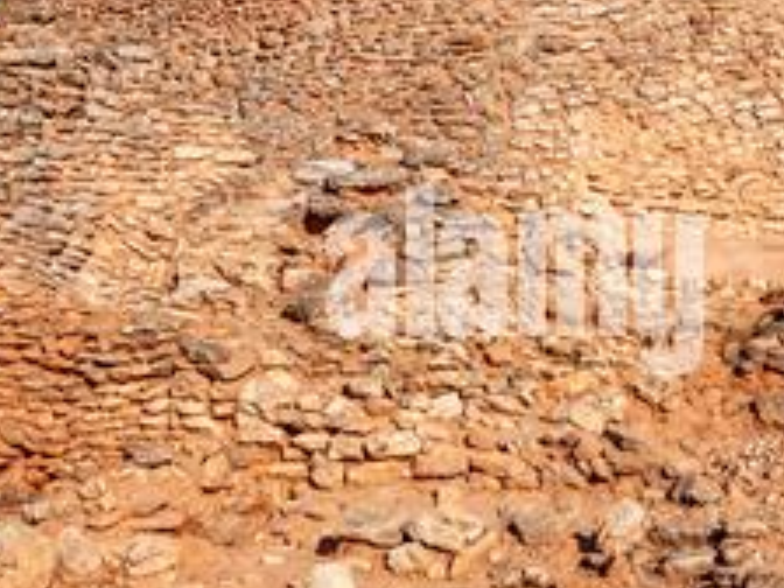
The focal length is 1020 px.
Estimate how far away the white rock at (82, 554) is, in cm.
578.5
